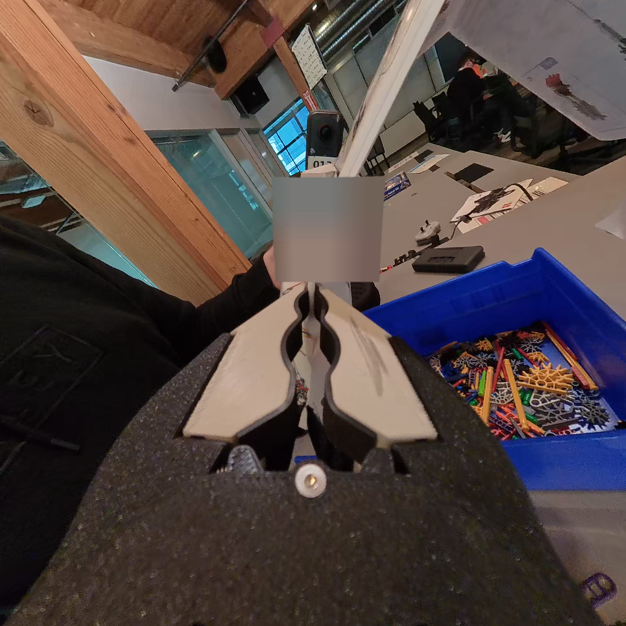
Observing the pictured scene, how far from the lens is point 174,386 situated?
75mm

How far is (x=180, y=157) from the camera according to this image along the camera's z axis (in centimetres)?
314.5

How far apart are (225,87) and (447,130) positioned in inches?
140.37

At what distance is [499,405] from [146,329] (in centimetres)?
43.1

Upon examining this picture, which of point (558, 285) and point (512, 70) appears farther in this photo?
point (558, 285)

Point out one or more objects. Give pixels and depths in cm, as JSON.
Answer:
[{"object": "grey table", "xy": [508, 230], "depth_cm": 51.1}, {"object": "bin", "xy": [474, 305], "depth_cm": 33.9}, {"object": "wooden post", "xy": [101, 152], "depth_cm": 52.3}, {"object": "black sleeve", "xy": [220, 305], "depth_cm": 43.3}, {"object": "pole", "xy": [383, 95], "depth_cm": 9.5}, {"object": "printed page", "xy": [542, 51], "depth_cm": 17.2}]

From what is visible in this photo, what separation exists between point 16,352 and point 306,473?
301 millimetres

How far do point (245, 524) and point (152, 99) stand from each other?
4.051m

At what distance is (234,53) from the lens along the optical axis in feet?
13.073

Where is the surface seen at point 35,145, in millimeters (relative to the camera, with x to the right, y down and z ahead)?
(-556, -334, 526)

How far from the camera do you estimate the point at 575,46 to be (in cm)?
16.0

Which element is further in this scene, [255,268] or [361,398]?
[255,268]

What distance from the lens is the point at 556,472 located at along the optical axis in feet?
0.629

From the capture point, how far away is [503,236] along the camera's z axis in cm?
50.6

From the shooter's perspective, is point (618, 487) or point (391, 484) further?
point (618, 487)

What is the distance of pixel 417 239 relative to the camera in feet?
3.132

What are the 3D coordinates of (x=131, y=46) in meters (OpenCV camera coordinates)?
(-1.903, -2.796, 2.755)

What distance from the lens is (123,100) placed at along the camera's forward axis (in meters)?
2.475
